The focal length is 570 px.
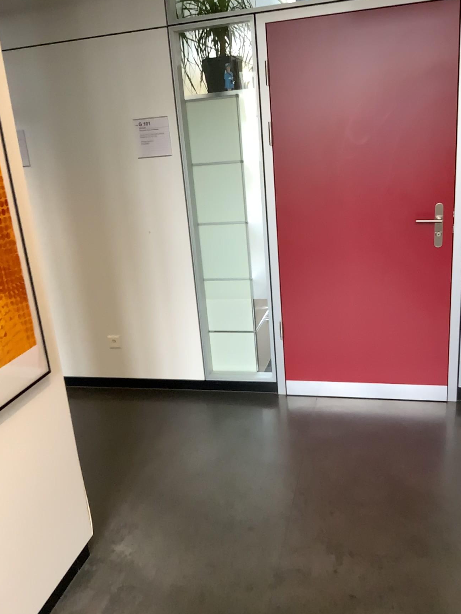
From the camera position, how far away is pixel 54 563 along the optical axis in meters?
2.02

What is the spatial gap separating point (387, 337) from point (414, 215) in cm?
71

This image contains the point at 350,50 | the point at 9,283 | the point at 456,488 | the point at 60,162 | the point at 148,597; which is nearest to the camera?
the point at 9,283

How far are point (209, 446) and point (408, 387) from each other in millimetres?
1238

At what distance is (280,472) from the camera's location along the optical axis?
274 cm

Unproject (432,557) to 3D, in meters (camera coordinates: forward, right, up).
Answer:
(2.14, 0.76, -0.95)

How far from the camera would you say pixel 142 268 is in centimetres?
354

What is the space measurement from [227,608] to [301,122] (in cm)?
233

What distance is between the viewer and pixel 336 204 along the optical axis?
3.13 m

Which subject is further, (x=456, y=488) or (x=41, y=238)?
(x=41, y=238)

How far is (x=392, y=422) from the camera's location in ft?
10.2

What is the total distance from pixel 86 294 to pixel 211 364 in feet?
3.07

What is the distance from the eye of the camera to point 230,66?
3.39 m

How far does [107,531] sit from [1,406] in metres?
0.96

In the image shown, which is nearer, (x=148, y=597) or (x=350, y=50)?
(x=148, y=597)

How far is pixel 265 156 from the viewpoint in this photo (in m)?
3.14

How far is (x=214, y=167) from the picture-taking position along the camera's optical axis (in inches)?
132

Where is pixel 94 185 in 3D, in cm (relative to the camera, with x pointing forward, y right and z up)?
(346, -82, 74)

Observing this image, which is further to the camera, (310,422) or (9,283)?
(310,422)

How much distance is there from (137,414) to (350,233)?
165 cm

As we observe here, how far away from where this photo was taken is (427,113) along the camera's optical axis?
2.88 m

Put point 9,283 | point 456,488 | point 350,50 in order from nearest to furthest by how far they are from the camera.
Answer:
point 9,283
point 456,488
point 350,50

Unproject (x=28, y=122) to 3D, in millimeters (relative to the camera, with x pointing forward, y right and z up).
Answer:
(3414, -1212, 1109)
